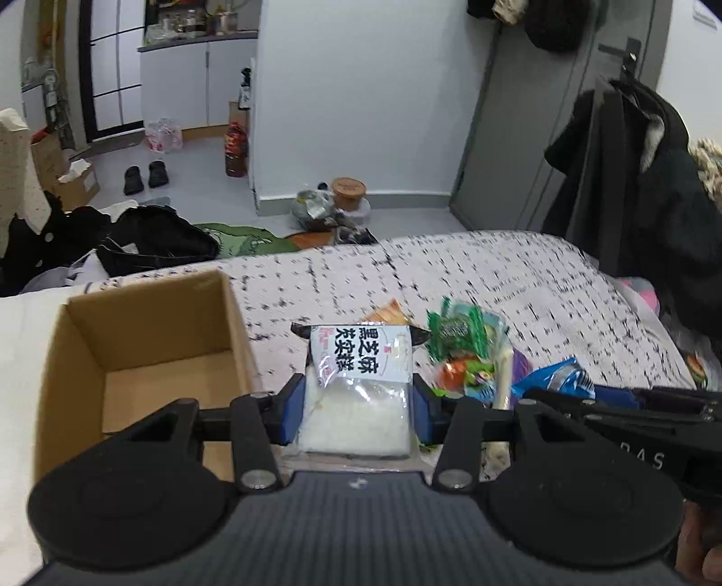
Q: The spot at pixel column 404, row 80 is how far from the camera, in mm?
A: Approximately 1102 mm.
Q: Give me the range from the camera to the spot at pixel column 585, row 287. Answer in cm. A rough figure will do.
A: Maybe 42 cm.
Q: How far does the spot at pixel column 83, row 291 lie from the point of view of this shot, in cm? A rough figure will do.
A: Around 32 cm.
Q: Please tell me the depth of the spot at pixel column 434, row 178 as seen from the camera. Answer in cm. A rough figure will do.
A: I'd say 147 cm.
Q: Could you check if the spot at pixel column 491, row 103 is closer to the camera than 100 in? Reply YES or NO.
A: YES
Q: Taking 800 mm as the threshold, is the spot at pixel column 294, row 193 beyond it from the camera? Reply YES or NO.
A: YES
